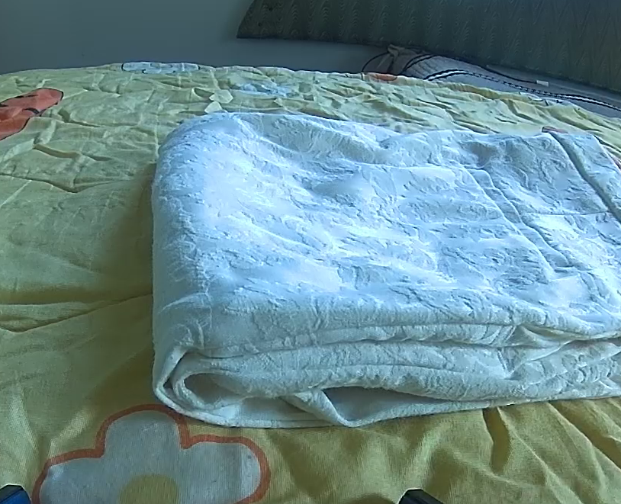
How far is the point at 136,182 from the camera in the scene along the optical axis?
1.086 ft

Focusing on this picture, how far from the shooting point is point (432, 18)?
1.43 meters

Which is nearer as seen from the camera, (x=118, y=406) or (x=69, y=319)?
(x=118, y=406)

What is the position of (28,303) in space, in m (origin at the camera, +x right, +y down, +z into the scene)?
(-0.113, 0.018, 0.209)

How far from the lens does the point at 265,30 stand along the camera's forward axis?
1416 millimetres

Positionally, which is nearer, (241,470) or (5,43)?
(241,470)

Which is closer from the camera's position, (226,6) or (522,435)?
(522,435)

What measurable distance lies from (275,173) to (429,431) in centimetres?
15.5

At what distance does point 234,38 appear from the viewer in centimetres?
144.2

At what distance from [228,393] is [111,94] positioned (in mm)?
493

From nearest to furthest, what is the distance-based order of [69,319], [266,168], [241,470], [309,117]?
[241,470]
[69,319]
[266,168]
[309,117]

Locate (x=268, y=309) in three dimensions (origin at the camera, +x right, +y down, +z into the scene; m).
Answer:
(-0.011, 0.015, 0.148)

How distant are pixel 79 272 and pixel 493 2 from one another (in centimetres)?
150.8

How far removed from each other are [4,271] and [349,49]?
1.38 m

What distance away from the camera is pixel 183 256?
176mm

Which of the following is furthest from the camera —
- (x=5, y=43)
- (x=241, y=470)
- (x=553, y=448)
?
(x=5, y=43)

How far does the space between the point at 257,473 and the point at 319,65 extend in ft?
4.78

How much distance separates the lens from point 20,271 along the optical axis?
22.7cm

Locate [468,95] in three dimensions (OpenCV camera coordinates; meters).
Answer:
(0.223, -0.224, 0.761)

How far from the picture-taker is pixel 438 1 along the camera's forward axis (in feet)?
4.62

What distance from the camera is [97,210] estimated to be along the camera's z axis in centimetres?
29.1

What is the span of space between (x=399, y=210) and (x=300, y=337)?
13.3 centimetres

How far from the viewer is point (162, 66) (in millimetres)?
741
